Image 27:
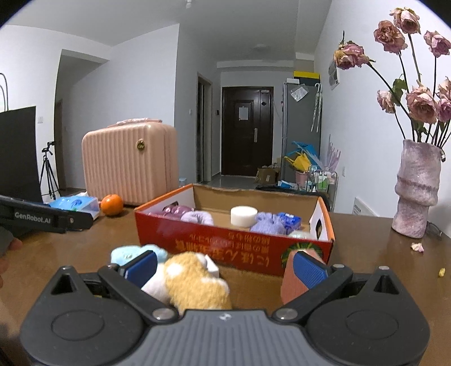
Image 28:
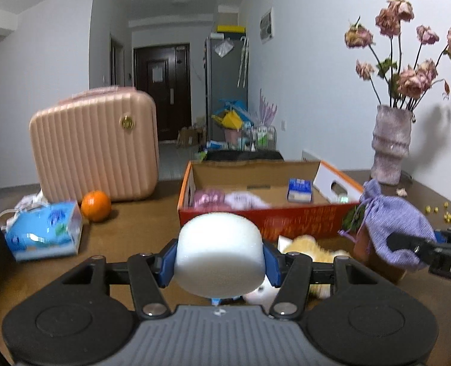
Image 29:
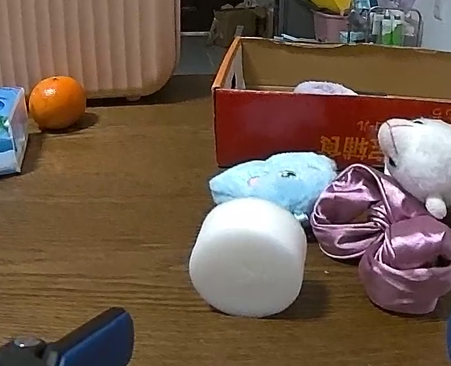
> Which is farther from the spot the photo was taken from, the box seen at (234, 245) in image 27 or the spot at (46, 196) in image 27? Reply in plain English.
The spot at (46, 196) in image 27 is further.
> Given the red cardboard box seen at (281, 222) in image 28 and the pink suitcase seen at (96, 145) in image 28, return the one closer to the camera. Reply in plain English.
I'd say the red cardboard box.
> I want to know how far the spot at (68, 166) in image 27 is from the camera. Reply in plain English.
Its depth is about 3.33 m.
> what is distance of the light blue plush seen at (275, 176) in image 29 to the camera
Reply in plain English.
It's roughly 0.33 m from the lens.
